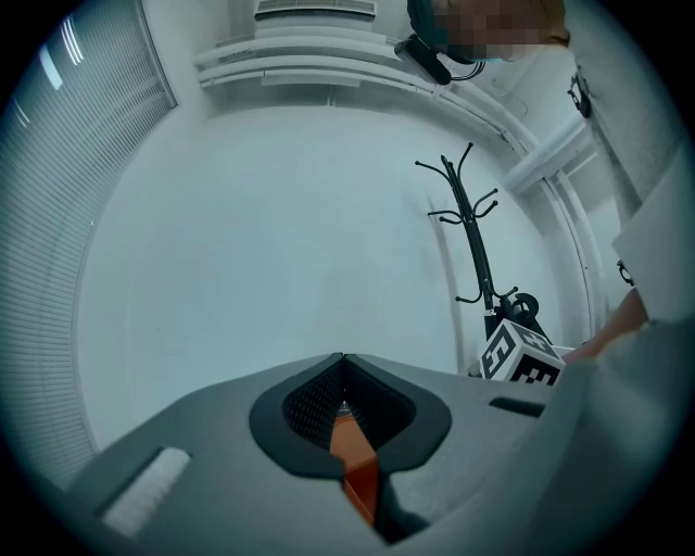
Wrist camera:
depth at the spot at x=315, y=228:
668 mm.
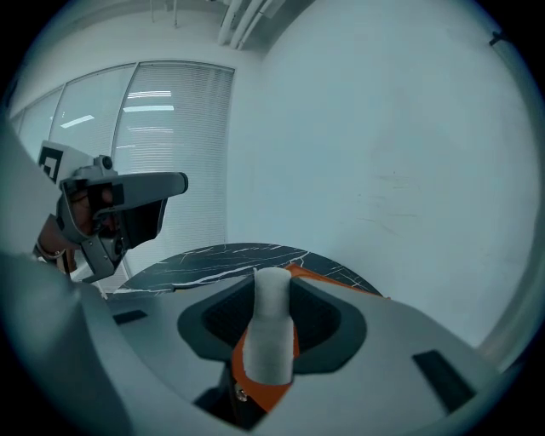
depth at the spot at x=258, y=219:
991 mm.
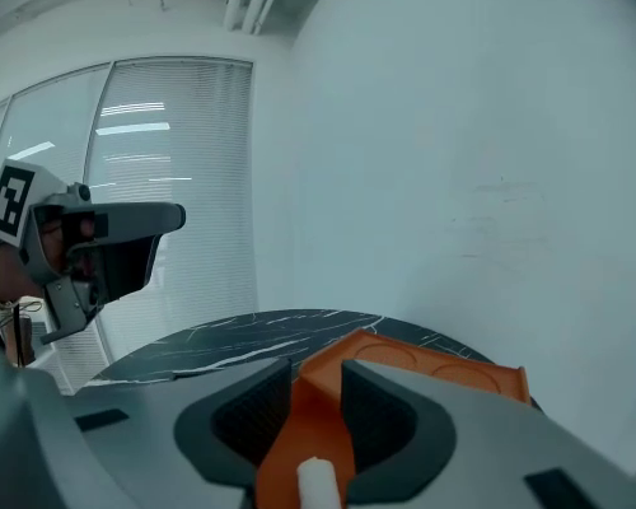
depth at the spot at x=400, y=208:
526 mm.
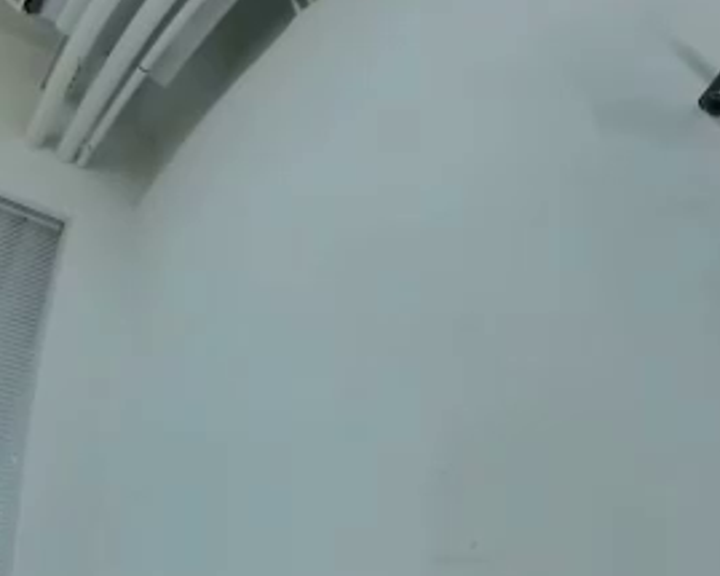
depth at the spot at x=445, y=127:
755 mm.
